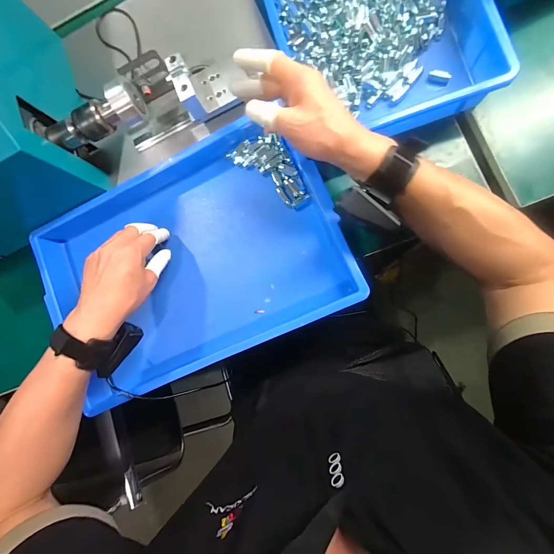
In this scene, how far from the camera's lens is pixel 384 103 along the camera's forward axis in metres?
0.410

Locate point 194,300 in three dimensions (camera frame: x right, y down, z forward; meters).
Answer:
(-0.124, 0.035, 0.441)

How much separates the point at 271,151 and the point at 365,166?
16.5 cm

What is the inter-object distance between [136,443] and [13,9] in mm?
827

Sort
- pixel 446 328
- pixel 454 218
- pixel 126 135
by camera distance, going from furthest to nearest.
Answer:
pixel 446 328 → pixel 126 135 → pixel 454 218

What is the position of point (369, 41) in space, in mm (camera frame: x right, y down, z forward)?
(121, -308, 387)

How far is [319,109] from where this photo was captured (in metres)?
0.283

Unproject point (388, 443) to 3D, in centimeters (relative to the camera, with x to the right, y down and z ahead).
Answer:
(10.2, 15.2, 27.0)

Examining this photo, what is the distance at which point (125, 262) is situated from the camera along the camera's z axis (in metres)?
0.354

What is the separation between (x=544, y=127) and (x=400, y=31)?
22.5 cm

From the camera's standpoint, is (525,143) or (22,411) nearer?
(22,411)

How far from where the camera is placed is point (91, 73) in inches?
18.62

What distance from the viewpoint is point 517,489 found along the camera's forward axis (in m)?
0.187

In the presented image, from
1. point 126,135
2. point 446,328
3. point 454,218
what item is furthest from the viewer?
point 446,328

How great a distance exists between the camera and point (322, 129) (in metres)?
0.286

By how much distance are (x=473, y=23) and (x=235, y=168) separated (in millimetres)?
347

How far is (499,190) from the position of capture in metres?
0.389

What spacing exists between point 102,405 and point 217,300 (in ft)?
0.729

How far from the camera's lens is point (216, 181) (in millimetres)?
450

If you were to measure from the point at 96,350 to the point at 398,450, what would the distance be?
330 mm

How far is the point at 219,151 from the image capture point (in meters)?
0.439

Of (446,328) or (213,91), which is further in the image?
(446,328)

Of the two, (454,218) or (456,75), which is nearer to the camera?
(454,218)
